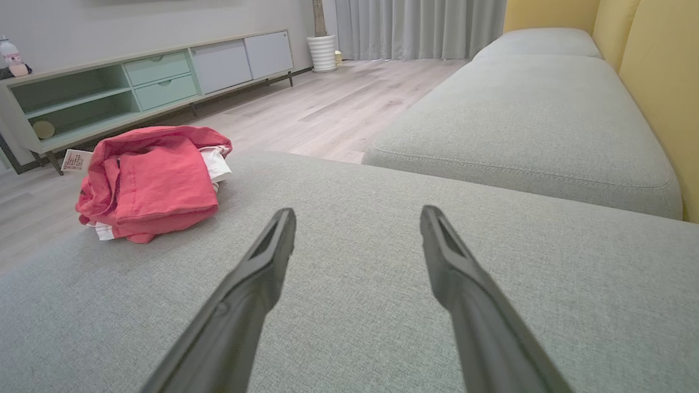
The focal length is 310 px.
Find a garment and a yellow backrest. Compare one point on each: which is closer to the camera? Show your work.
Garment: at (152, 182), depth ≈ 36.9 cm
Yellow backrest: at (693, 79), depth ≈ 54.4 cm
Comparison: 36.9 < 54.4
Closer to the camera: garment
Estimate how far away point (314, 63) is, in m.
3.543
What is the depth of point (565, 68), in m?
0.993
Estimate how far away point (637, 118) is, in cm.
63.9
